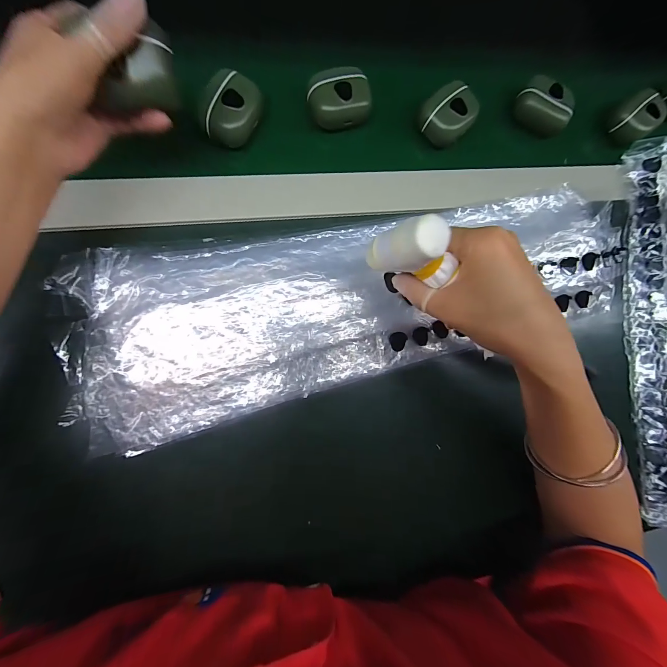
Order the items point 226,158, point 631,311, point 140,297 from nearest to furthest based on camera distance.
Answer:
point 140,297 → point 226,158 → point 631,311

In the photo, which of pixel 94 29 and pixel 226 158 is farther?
pixel 226 158

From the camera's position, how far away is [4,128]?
0.16m

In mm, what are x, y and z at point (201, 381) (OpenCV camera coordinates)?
(-110, 40, 249)

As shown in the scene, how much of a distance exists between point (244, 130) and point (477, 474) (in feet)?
1.35

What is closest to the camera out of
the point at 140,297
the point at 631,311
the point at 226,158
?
the point at 140,297

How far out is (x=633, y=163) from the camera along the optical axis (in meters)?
0.32

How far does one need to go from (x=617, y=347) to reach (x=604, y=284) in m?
0.07

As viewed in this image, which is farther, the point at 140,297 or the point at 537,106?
the point at 537,106

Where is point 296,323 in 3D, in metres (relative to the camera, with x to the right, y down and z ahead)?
(-0.033, -0.008, 0.264)

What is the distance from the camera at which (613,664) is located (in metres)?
0.16

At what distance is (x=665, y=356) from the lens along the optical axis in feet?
1.02

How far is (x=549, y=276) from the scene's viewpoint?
296mm

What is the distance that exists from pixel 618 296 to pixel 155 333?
1.497 ft

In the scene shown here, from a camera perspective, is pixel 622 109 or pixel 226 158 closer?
pixel 226 158

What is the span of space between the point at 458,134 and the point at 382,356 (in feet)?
0.76

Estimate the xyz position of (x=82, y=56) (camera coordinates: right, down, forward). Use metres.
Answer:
(-0.137, -0.151, 0.163)

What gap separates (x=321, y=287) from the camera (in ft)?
0.87

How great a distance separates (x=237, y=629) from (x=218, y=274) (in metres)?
0.25

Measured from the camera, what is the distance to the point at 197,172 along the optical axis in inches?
11.15

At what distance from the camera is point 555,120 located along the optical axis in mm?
311

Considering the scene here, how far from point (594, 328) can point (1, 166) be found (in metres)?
0.48

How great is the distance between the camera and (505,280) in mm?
163
